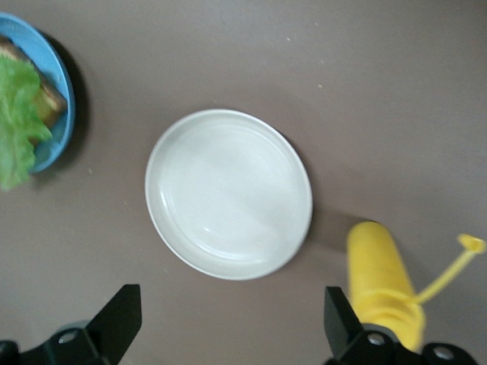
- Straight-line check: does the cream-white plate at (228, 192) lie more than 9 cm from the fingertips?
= Yes
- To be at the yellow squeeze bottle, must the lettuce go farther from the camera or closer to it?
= closer
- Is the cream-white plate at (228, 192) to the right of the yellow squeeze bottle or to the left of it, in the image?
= left
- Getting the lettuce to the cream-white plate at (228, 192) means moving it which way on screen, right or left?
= right
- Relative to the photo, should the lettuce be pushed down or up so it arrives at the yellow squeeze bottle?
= down
